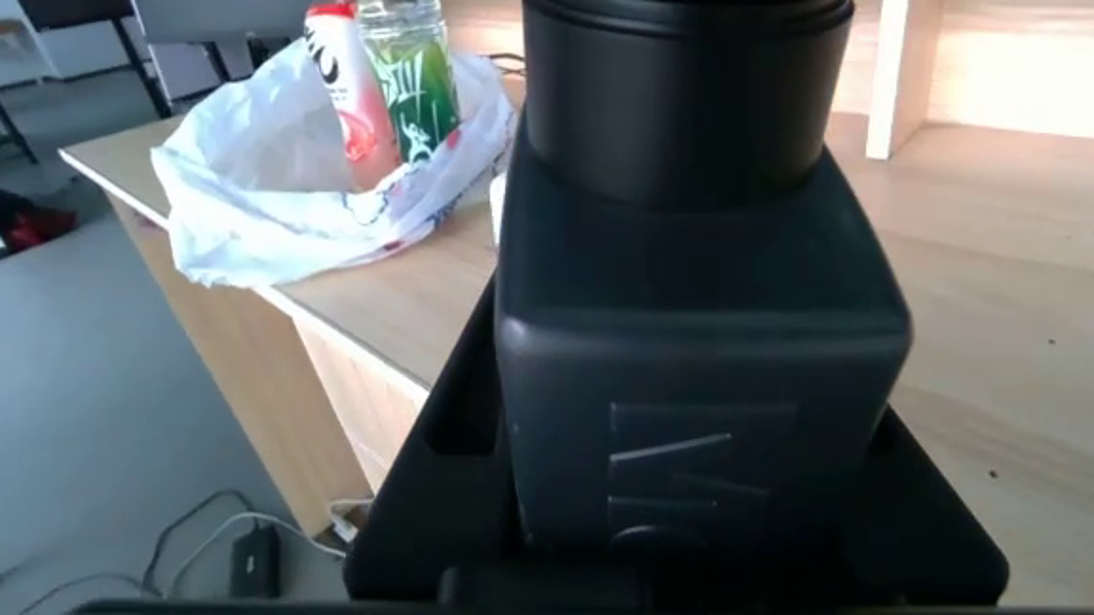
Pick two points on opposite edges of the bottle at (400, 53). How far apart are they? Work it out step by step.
Actual size ~ 6.3 cm
Edge pixels: (370, 60), (446, 43)
Apparent size = sqrt((446 - 370)**2 + (60 - 43)**2) = 78 px
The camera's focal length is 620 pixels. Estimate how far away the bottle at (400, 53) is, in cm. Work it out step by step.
Distance = focal length * actual size / apparent size = 620 * 6.3 / 78 = 50.1 cm
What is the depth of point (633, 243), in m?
0.06
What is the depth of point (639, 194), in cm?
6.3
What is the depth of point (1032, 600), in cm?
21.2
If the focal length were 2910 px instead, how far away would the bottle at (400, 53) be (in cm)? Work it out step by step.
Distance = focal length * actual size / apparent size = 2910 * 6.3 / 78 = 235.0 cm
